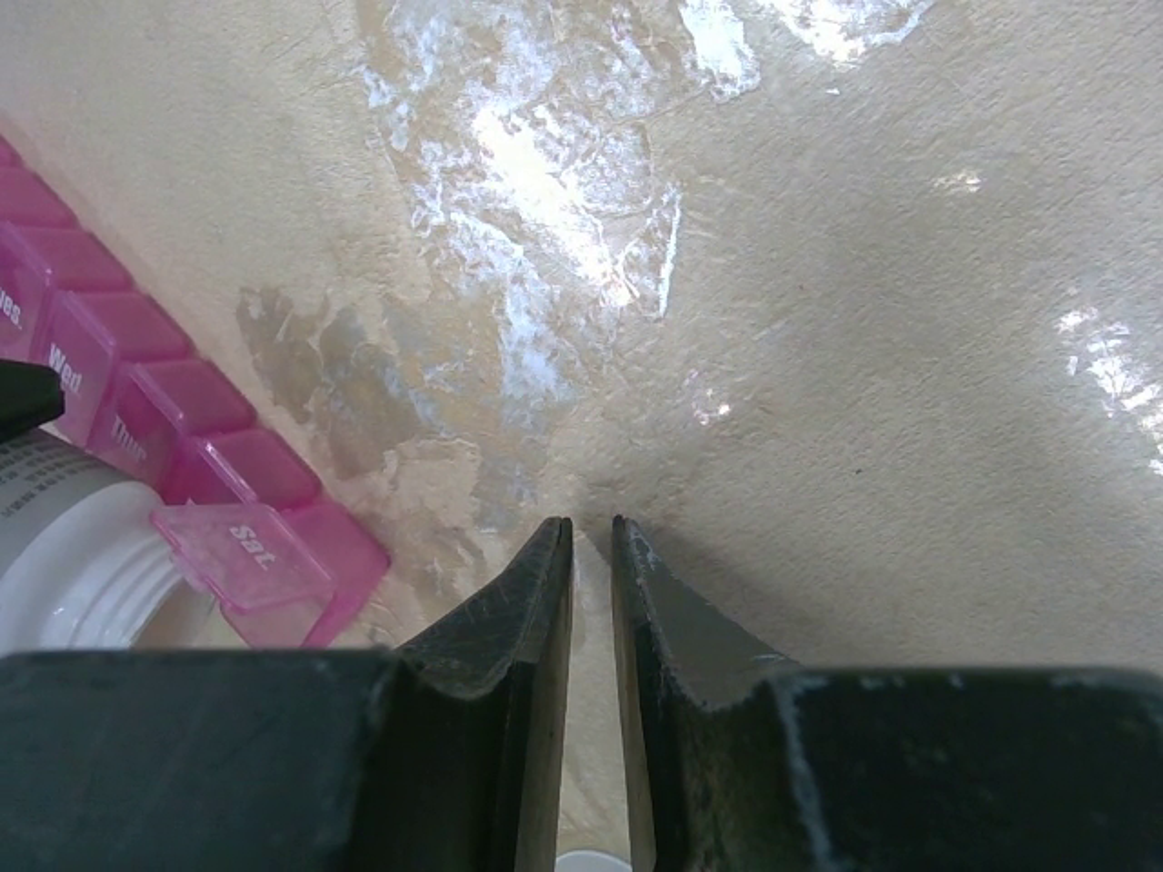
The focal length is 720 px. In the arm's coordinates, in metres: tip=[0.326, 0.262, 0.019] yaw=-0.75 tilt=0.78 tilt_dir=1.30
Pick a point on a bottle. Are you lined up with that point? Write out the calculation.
Bottle: pixel (91, 573)
Going straight down, the gripper lands at: (605, 521)
Gap right in the picture ~ -0.092 m
Gap up in the picture ~ -0.007 m
Picture right, in the arm's axes = (cos(yaw), sin(yaw)) = (cos(-0.75), sin(-0.75)) = (0.732, -0.682)
Picture up, in the arm's axes = (-sin(yaw), cos(yaw)) = (0.682, 0.732)
Move = gap right * picture right + gap up * picture up = -0.092 * (0.732, -0.682) + (-0.007) * (0.682, 0.732) = (-0.072, 0.058) m
Goal = tip + move = (0.326, 0.262) + (-0.072, 0.058) = (0.254, 0.320) m
Length of the move = sqrt((-0.072)**2 + 0.058**2) = 0.092 m
Lined up (within 0.02 m)? 0.092 >= 0.02, so no
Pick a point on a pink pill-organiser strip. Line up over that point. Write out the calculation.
Pink pill-organiser strip: pixel (293, 567)
Going straight down, the gripper lands at: (605, 521)
Gap right in the picture ~ -0.063 m
Gap up in the picture ~ -0.011 m
Picture right, in the arm's axes = (cos(yaw), sin(yaw)) = (cos(-0.75), sin(-0.75)) = (0.732, -0.682)
Picture up, in the arm's axes = (-sin(yaw), cos(yaw)) = (0.682, 0.732)
Move = gap right * picture right + gap up * picture up = -0.063 * (0.732, -0.682) + (-0.011) * (0.682, 0.732) = (-0.054, 0.035) m
Goal = tip + move = (0.326, 0.262) + (-0.054, 0.035) = (0.272, 0.297) m
Length of the move = sqrt((-0.054)**2 + 0.035**2) = 0.064 m
Already lined up (within 0.02 m)? 0.064 >= 0.02, so no
